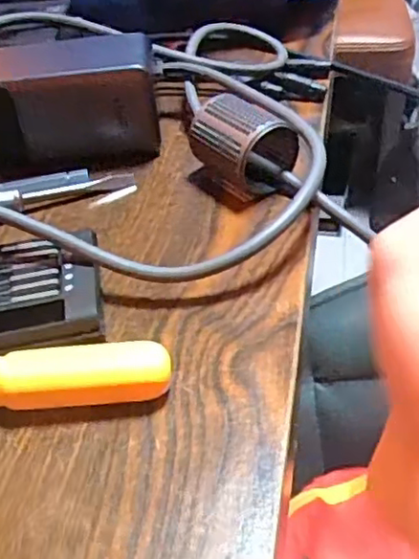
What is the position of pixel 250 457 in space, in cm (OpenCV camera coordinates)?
(1.3, 5.8, 21.9)

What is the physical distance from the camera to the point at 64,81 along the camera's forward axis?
12.89 inches

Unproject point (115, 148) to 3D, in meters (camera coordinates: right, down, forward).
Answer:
(-0.052, -0.073, 0.356)

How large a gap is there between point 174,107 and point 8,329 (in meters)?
0.210

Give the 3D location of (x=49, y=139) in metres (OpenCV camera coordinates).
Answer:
(-0.088, -0.077, 0.350)

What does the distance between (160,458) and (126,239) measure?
0.120 meters

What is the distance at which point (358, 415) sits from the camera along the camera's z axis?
47.5 centimetres

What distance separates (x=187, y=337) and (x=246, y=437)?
5.1 cm

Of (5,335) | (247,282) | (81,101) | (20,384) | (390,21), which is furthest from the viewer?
(390,21)

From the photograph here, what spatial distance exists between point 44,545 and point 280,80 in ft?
0.962

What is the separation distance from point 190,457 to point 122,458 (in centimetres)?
2.3

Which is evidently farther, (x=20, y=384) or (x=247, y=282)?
(x=247, y=282)

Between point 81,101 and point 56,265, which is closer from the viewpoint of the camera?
point 56,265

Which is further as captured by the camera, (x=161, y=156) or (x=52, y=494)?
(x=161, y=156)

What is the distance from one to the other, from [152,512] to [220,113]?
0.193 m

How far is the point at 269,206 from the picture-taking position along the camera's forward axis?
319mm

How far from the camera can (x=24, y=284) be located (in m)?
0.267

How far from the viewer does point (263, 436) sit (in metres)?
0.225

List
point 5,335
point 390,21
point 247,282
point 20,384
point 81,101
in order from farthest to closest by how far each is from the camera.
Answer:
point 390,21 > point 81,101 > point 247,282 > point 5,335 > point 20,384

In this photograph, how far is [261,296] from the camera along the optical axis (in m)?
0.273

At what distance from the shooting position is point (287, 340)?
25.5 cm

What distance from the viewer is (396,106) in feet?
4.173

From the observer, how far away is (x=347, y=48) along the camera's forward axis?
1.121m
